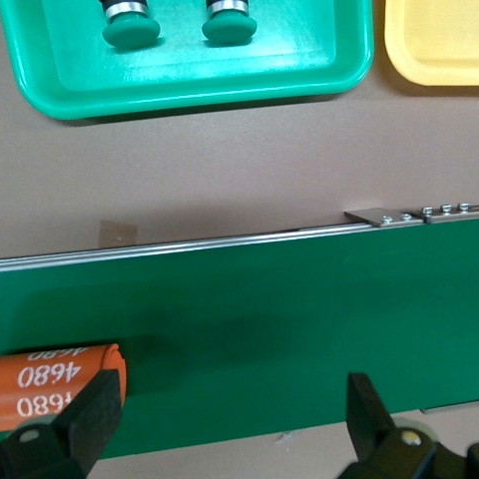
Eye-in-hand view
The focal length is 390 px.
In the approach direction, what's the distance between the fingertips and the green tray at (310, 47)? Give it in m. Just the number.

0.158

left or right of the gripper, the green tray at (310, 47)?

right

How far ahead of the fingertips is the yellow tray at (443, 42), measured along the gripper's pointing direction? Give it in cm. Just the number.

16.8

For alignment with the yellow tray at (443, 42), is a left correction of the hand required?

no

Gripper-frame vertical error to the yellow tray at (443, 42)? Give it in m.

0.202 up

